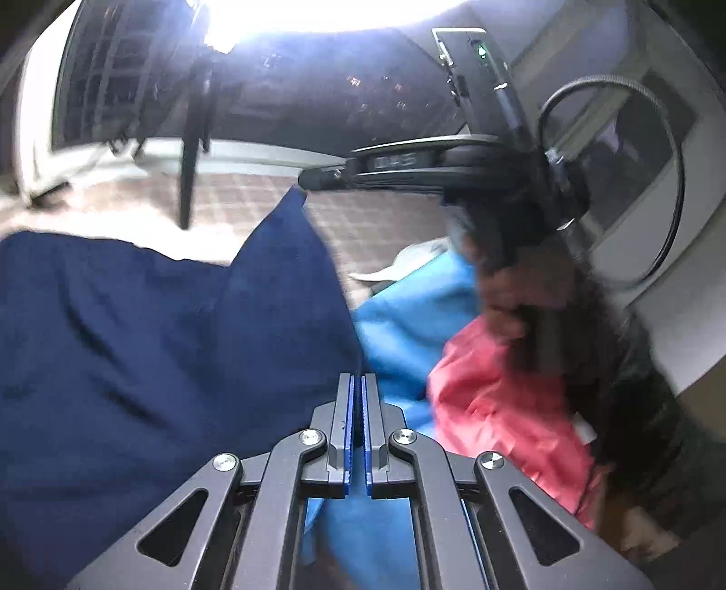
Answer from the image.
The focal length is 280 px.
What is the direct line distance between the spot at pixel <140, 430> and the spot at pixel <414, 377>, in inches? It's about 8.7 in.
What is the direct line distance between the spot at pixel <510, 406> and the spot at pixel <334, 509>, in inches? It's about 5.8 in.
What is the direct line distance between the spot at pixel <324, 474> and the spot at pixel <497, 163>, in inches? It's about 5.6 in.
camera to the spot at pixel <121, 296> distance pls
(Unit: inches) 6.4 in, roughly.
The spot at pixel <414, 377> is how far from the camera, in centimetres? It's roughly 24.0 cm from the lens.
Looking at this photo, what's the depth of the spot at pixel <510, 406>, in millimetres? 179 mm, roughly.
